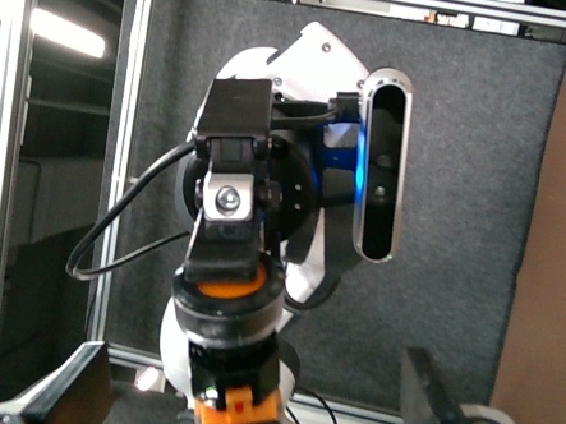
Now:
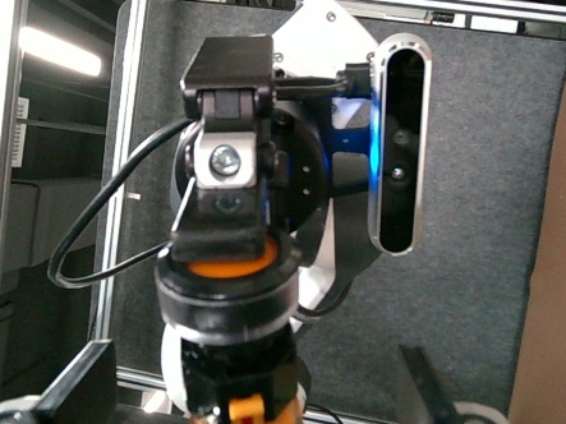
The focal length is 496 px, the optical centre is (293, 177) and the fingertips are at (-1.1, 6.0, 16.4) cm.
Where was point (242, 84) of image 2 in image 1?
[243, 134]
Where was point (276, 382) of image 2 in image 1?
[262, 377]
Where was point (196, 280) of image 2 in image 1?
[203, 298]
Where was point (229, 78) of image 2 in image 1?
[233, 127]
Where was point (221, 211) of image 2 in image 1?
[224, 237]
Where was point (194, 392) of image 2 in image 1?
[198, 382]
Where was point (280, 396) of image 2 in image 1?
[265, 387]
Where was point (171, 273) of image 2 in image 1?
[184, 292]
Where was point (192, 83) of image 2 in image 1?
[202, 131]
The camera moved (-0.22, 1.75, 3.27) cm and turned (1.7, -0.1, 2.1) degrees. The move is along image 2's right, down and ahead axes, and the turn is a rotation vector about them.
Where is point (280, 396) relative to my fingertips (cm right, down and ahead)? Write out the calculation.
Match in image 1: (265, 387)
Lens distortion: small
With the camera's turn undone = (265, 387) rotated by (-1.7, 0.1, -2.1) degrees = (274, 405)
Disparity in y = 405 - 396 = 9 px, too small to triangulate
Depth by eye ≈ 20.7 cm
Right of the camera = (x - centre x) × depth / focal length = (280 - 293) × 20.7 / 496 = -0.5 cm
Down from the camera = (y - centre y) × depth / focal length = (396 - 177) × 20.7 / 496 = 9.1 cm
Offset = (right, down, depth) - fingertips = (-0.5, 9.1, 20.7) - (-1.1, 6.0, 16.4) = (0.6, 3.1, 4.3) cm
If I closed now, would that point be between the fingertips? no
